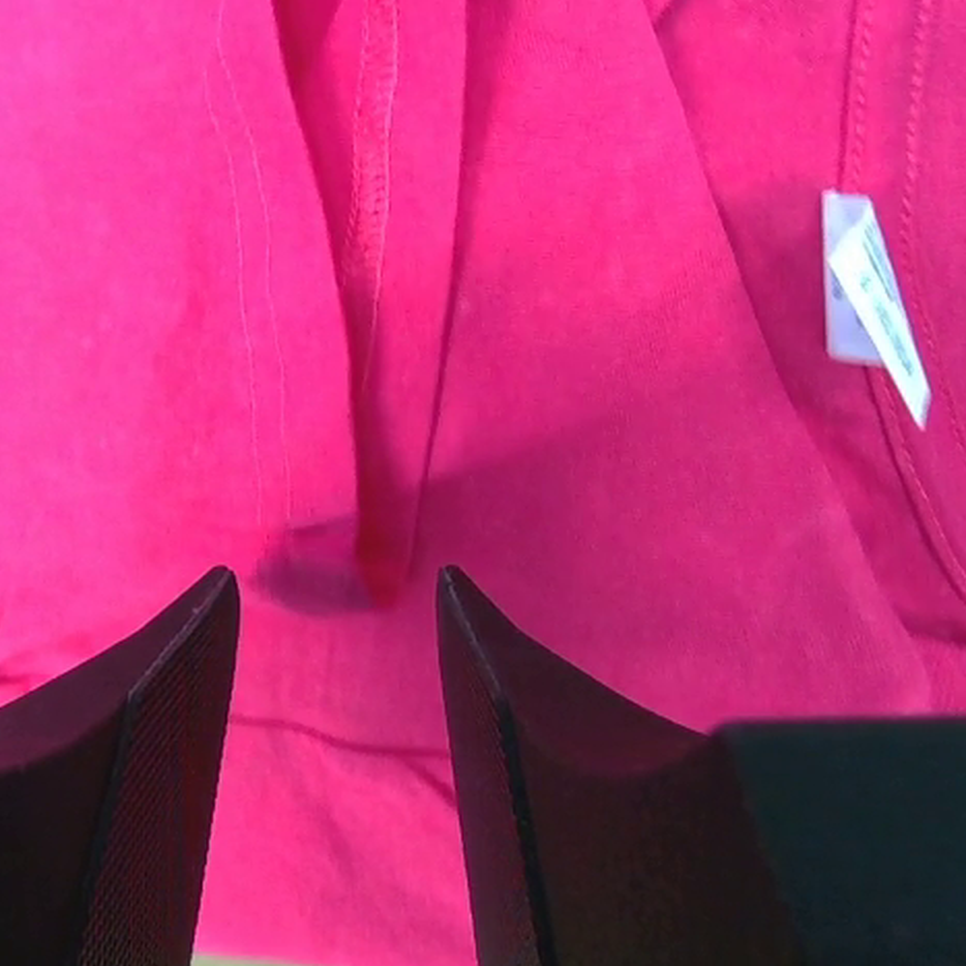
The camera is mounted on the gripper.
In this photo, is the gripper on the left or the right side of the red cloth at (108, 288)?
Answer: Right
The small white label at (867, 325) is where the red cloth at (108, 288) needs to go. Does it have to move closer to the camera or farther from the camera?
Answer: Closer
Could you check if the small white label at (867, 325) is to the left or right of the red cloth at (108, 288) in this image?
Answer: Right
